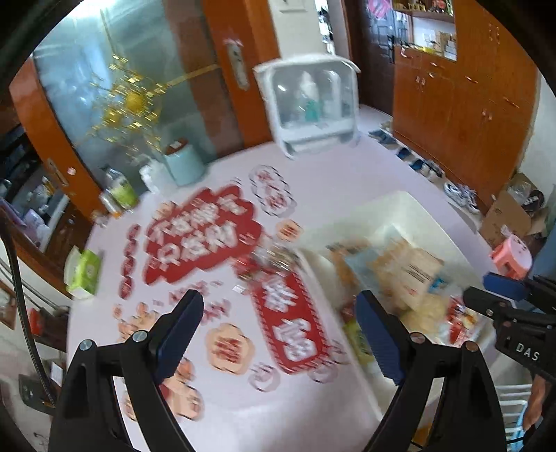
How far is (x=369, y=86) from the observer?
235.2 centimetres

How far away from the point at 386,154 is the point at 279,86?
375 mm

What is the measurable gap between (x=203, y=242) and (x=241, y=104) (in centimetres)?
46.7

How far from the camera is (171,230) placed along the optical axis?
0.531 meters

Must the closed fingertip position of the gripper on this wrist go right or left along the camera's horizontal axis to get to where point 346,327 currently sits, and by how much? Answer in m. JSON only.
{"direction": "right", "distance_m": 0.097}

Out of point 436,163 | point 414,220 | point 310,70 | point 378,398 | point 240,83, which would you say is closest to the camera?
point 378,398

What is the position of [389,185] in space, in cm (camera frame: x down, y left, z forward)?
(-12.8, -29.1, 48.3)

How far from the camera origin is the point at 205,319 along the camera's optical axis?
1.193 ft

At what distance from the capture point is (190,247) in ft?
1.574

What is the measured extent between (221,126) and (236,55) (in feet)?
0.860

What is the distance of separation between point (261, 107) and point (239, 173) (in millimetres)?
247

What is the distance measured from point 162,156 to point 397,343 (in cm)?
75.5

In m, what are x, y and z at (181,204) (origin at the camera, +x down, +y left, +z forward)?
(-0.094, 0.284, 0.593)

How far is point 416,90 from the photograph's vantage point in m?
1.267

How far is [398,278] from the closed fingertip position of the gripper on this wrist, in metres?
0.237

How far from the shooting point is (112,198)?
0.581 meters

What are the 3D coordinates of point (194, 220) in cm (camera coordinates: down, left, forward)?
(-3.9, 21.5, 53.5)

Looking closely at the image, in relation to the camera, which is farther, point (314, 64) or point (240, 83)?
point (240, 83)

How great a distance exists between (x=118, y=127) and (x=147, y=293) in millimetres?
563

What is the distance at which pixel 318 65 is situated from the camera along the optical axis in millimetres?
431

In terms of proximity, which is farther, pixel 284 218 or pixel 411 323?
pixel 284 218

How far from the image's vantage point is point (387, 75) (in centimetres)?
191.7

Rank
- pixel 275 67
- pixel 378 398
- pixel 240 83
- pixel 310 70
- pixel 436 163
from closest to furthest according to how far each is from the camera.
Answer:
pixel 378 398 < pixel 275 67 < pixel 310 70 < pixel 240 83 < pixel 436 163

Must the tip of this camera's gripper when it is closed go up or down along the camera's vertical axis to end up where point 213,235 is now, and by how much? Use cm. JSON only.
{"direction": "up", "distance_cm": 3.4}

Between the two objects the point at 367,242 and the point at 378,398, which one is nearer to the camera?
the point at 378,398

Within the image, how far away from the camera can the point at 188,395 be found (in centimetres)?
27.4

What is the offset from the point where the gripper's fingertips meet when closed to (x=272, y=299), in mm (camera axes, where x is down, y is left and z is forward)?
(79, 7, 238)
